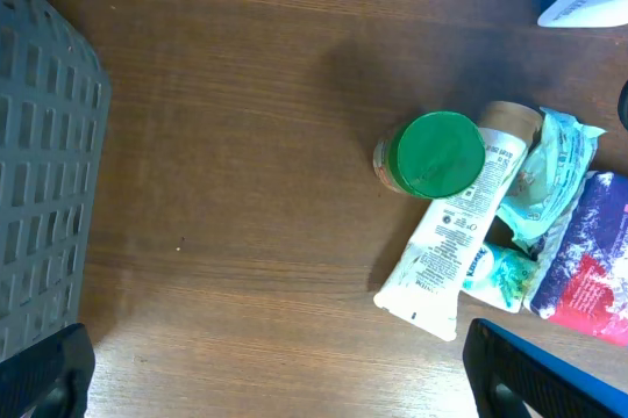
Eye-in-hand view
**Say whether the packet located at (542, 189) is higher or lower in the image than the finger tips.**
Higher

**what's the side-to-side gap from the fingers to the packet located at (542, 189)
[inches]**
8.7 inches right

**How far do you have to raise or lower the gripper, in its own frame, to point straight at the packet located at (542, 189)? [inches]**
2.1 inches down

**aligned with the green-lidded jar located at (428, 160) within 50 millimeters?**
No

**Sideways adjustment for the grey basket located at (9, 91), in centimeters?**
14.8 centimeters left

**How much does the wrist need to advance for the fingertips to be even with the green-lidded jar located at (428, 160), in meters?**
Roughly 0.196 meters

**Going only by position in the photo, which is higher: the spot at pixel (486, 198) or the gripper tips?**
The spot at pixel (486, 198)

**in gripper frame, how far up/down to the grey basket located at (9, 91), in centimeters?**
4.1 centimeters up

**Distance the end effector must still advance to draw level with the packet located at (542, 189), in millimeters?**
Roughly 224 millimeters

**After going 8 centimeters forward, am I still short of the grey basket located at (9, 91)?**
Yes

